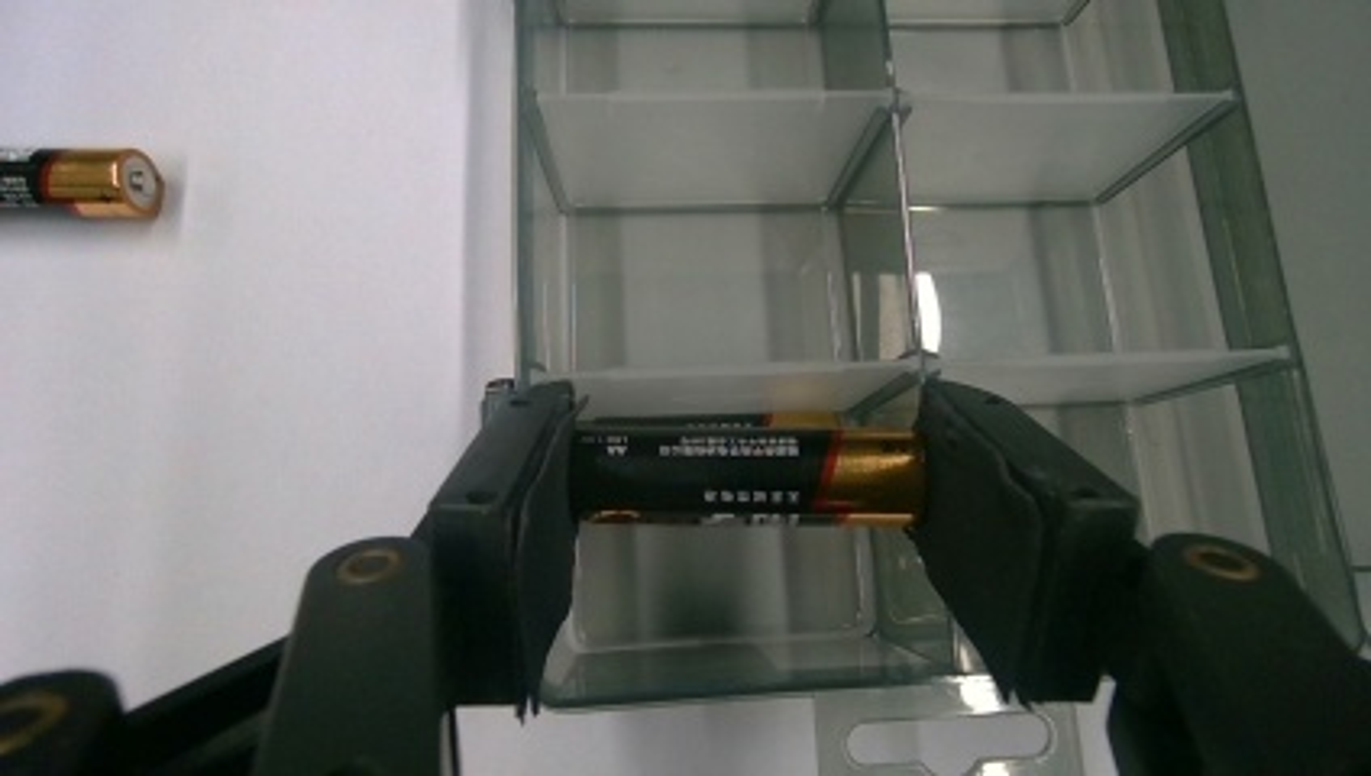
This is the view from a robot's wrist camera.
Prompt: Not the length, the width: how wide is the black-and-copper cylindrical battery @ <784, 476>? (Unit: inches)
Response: Around 0.4 in

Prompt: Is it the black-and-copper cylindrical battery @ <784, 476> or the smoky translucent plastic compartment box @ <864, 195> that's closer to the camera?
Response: The black-and-copper cylindrical battery

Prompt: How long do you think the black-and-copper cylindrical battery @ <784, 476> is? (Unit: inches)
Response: Around 1.7 in

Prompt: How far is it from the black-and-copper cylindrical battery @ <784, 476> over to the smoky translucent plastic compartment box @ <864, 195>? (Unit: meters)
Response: Around 0.077 m

